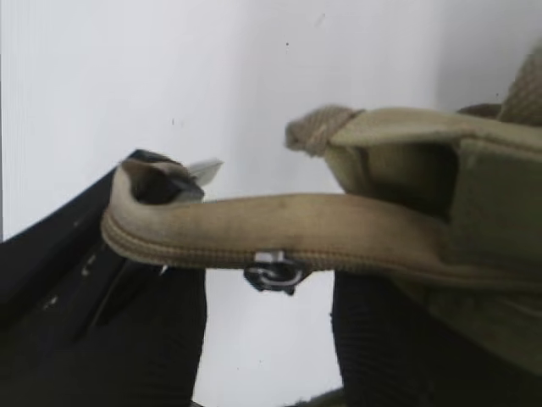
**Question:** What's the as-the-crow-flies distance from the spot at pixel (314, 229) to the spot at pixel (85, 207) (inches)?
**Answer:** 2.2 inches

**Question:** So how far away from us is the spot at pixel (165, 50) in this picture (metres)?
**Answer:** 0.321 metres

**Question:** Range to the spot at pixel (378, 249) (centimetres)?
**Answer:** 8.9 centimetres

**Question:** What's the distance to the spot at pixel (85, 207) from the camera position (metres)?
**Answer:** 0.102 metres

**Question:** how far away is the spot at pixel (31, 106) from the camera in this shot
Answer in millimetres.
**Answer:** 407 millimetres

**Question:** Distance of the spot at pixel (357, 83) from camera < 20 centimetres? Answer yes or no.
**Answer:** no

